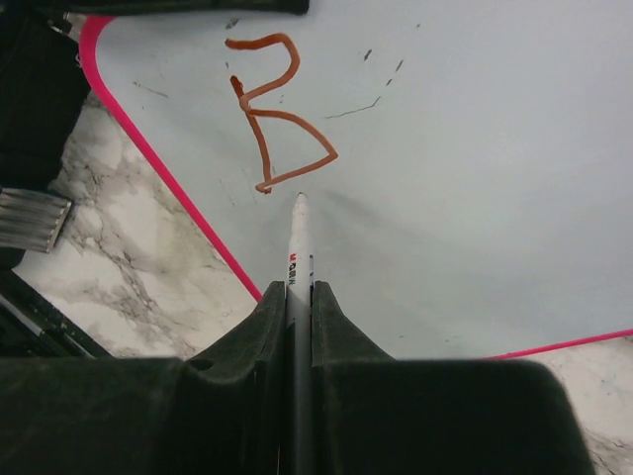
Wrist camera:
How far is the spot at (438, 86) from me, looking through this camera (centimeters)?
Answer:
16.0 cm
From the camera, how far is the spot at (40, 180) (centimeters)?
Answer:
42.3 cm
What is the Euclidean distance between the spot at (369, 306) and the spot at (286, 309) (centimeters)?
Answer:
15.0 cm
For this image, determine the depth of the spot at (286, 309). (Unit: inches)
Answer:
4.4 in
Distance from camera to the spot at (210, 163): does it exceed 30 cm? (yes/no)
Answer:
No
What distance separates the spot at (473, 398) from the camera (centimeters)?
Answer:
3.3 cm
